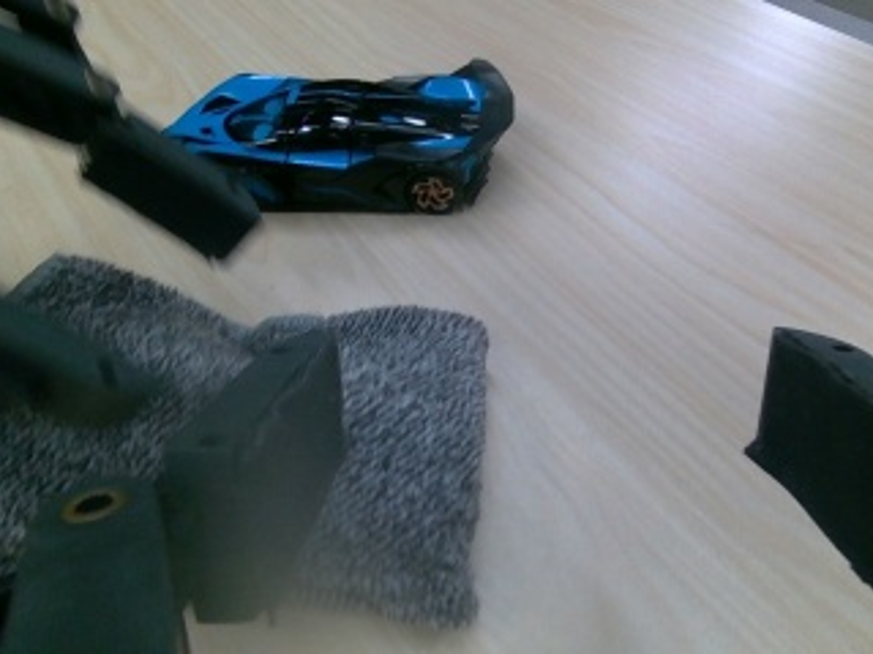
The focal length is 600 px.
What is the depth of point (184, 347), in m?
0.151
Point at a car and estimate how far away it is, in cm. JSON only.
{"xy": [328, 143], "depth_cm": 23.6}
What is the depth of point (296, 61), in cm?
32.3
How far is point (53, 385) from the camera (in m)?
0.109
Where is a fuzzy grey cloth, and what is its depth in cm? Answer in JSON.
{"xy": [386, 565], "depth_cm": 15.1}
